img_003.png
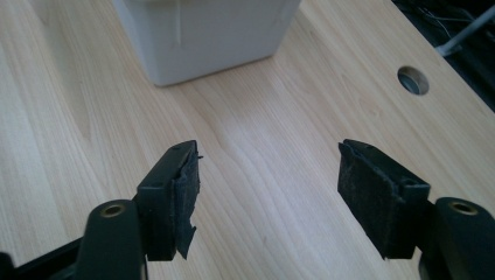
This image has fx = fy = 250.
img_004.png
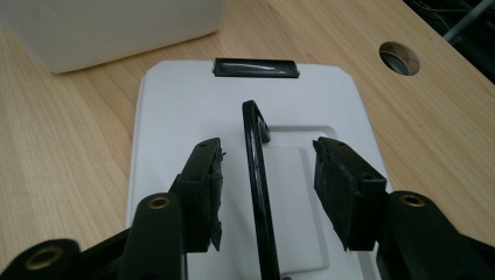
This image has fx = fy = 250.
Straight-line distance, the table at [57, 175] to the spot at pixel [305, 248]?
0.170 m
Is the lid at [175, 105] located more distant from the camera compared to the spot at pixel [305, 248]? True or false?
True
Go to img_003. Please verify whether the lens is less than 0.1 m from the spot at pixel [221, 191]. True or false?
False
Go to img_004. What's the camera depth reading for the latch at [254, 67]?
0.202 m
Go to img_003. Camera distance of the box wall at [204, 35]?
0.218 m
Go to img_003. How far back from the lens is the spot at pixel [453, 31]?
1.490 m
